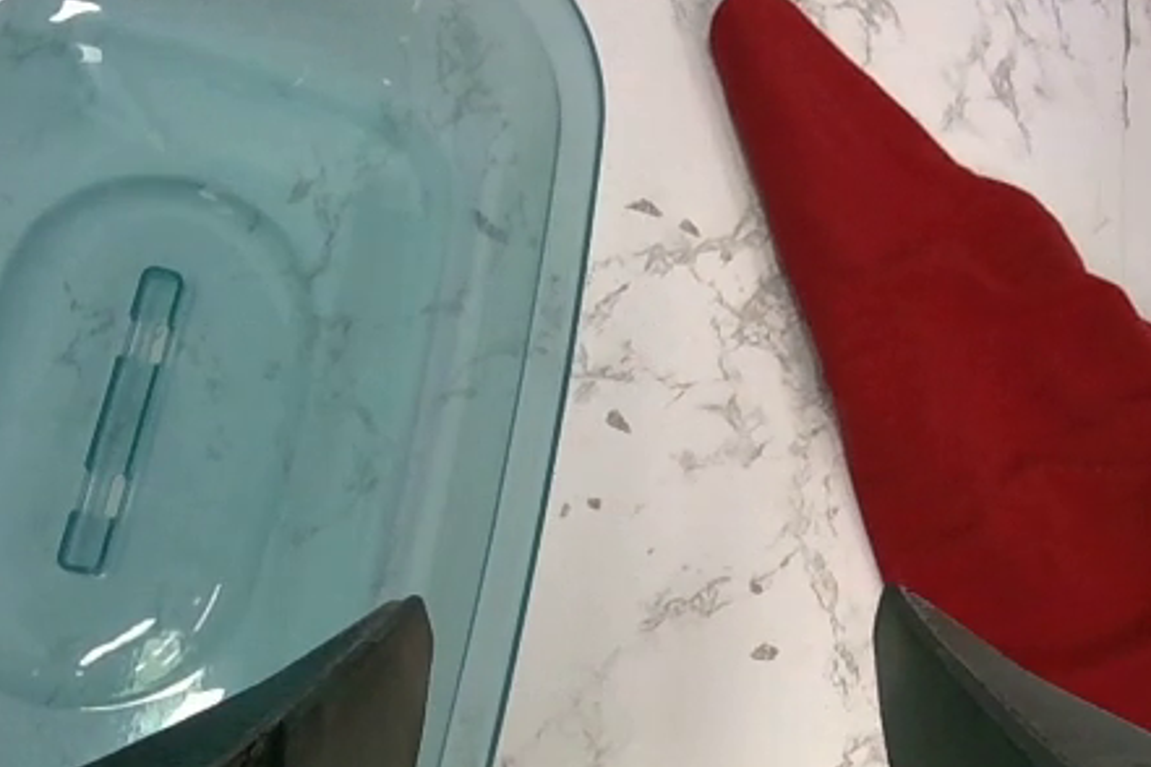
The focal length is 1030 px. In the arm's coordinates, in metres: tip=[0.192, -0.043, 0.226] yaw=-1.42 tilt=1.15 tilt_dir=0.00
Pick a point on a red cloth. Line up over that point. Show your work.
Red cloth: at (1134, 520)
Spot straight below the gripper: (474, 693)
Error right in the image: about 0.272 m
Error up in the image: about 0.076 m
Image right, in the arm's axes = (cos(yaw), sin(yaw)) = (cos(-1.42), sin(-1.42)) = (0.150, -0.989)
Image up, in the arm's axes = (-sin(yaw), cos(yaw)) = (0.989, 0.150)
Move = error right * image right + error up * image up = 0.272 * (0.150, -0.989) + 0.076 * (0.989, 0.150) = (0.116, -0.258) m
New position = tip + move = (0.192, -0.043) + (0.116, -0.258) = (0.308, -0.301) m
Distance to move = sqrt(0.116^2 + (-0.258)^2) = 0.283 m
Lined up already (within 0.02 m)? 0.283 >= 0.02, so no
